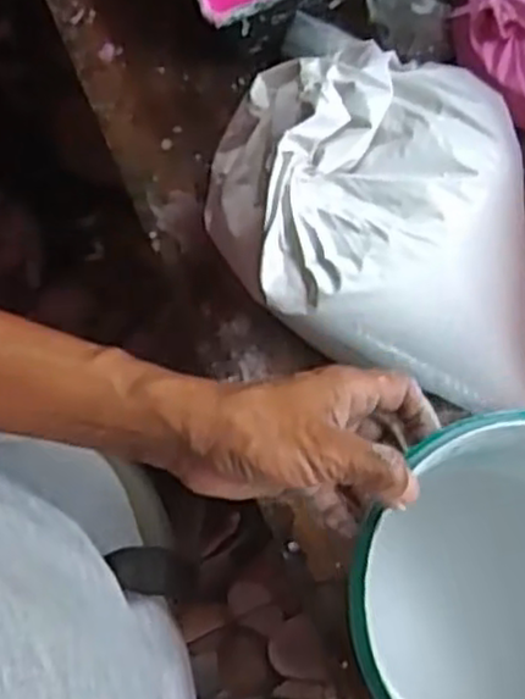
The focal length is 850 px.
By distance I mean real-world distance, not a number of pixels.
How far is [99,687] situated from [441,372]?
29.9 centimetres

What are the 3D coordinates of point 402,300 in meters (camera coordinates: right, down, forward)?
(0.087, -0.031, 0.521)

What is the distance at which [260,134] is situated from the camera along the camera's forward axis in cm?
54.3

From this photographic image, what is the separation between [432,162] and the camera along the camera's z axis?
53.4cm

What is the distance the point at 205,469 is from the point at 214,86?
0.364 meters

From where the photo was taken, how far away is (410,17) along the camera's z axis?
64.5 centimetres

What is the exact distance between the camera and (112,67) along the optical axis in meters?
0.658

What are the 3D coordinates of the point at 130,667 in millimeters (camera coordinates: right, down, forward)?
(-50, 121, 345)

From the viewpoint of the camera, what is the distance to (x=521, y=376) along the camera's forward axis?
54.5cm

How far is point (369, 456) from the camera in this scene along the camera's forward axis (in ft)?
1.239

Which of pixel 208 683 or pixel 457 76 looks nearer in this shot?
pixel 457 76

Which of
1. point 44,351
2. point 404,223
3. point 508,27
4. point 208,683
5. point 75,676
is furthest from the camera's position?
point 208,683

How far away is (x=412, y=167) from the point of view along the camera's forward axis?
1.754 ft

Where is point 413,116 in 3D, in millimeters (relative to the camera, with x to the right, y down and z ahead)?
(99, -154, 545)

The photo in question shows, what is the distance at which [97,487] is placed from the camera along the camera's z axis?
0.501 metres

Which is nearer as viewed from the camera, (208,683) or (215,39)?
(215,39)

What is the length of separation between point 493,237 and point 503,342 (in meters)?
0.068

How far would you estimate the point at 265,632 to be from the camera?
50.16 inches

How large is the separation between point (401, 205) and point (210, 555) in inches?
34.01

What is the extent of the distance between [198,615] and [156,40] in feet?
2.832

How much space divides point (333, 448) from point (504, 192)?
9.47 inches

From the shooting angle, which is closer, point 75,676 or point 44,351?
point 75,676

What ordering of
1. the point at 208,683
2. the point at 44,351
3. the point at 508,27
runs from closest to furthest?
1. the point at 44,351
2. the point at 508,27
3. the point at 208,683
